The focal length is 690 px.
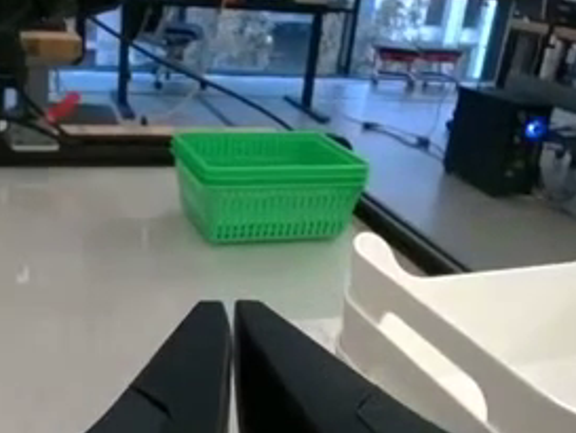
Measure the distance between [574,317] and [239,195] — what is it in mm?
261

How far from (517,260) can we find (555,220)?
66.7 centimetres

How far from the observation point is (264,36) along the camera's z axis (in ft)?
15.067

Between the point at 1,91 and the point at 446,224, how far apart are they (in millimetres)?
2693

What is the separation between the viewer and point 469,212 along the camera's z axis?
11.107 feet

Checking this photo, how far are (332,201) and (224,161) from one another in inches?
5.10

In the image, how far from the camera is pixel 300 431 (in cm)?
7.1

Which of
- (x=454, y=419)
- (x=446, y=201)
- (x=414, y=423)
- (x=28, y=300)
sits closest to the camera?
(x=414, y=423)

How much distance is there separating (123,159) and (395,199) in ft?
9.171

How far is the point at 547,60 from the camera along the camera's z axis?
4.027m

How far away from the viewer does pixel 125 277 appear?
50.5 cm

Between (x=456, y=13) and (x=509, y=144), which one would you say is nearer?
(x=509, y=144)

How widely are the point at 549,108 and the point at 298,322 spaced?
11.617ft

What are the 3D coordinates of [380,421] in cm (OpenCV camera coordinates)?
(0.9, 2.0, 6.9)

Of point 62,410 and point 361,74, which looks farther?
point 361,74

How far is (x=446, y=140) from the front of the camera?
4.272 m

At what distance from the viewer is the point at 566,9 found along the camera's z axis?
387.2 centimetres

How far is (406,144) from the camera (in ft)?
14.536

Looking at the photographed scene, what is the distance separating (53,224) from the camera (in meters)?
0.578

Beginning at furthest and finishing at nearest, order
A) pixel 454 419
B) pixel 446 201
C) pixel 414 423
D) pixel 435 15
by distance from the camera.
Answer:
pixel 435 15
pixel 446 201
pixel 454 419
pixel 414 423

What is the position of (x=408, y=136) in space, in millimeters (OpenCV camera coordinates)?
(727, -500, 4457)

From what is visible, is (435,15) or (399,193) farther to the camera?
(435,15)

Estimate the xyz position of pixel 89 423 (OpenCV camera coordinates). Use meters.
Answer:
(-0.103, 0.107, 0.342)
